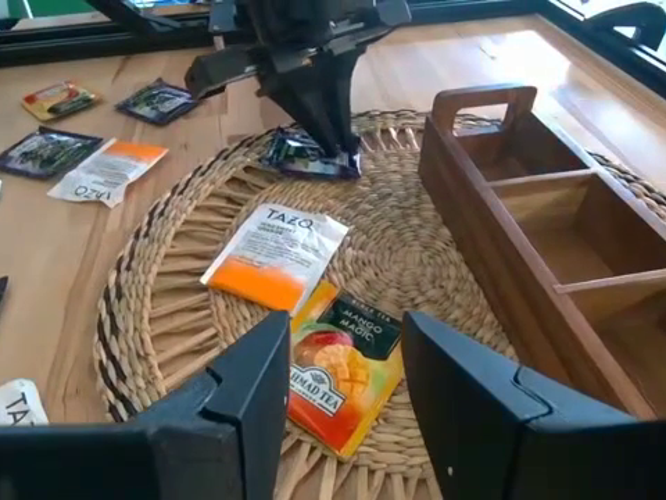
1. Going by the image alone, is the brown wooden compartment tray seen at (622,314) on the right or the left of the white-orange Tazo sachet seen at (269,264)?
right
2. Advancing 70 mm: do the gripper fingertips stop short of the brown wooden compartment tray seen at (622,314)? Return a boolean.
true
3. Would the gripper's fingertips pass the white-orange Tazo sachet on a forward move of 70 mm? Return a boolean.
false
